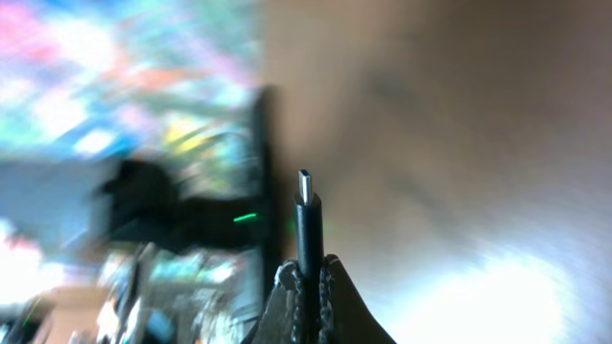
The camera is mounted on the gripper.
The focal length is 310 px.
### Which one is closer up, the surface at (71,118) or the surface at (365,36)? Answer in a sentence.
I'd say the surface at (365,36).

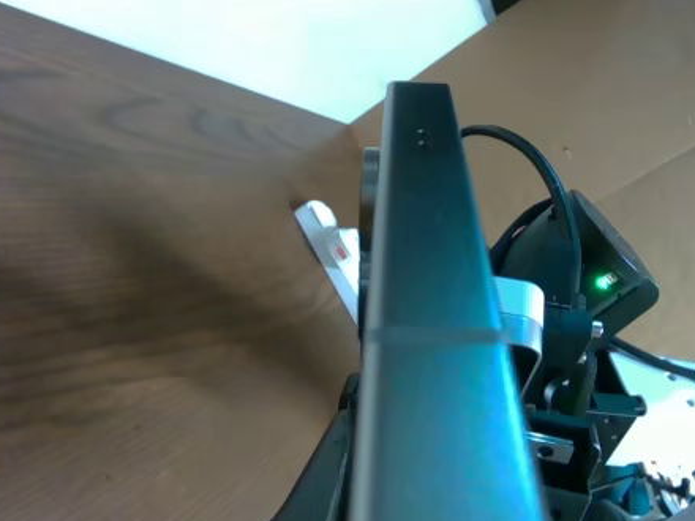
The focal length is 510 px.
### Which one is closer up, the surface at (654,373) or the surface at (602,314)? Answer in a sentence.
I'd say the surface at (602,314).

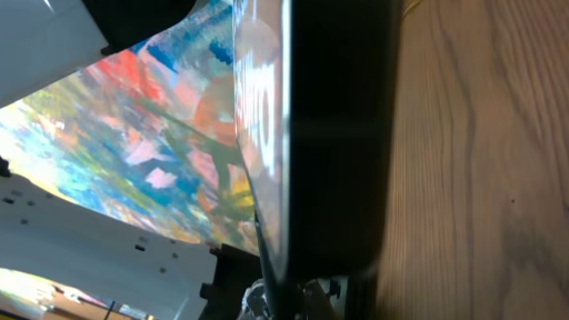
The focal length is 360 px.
### Which one is closer up, the surface at (492,135) or the surface at (181,105)? Answer in a sentence.
I'd say the surface at (492,135).

